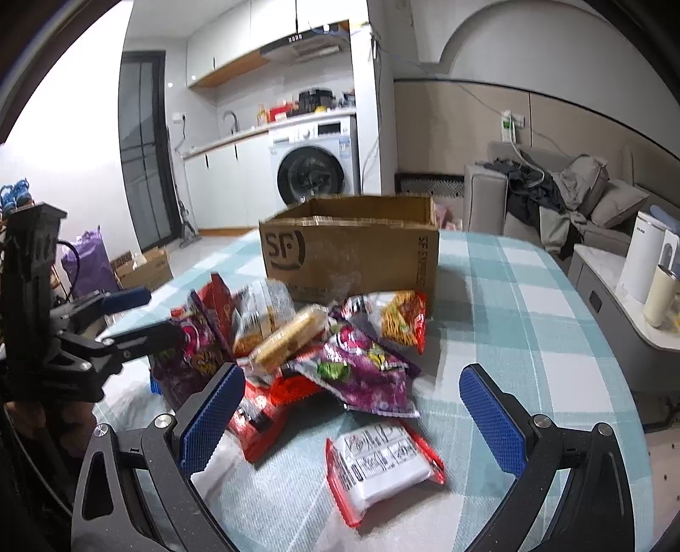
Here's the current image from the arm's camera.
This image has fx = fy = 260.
From where this photo was taken, how far away is the red-edged white packet at (383,459) (inches)? The camera is 5.6 in from the red-edged white packet at (383,459).
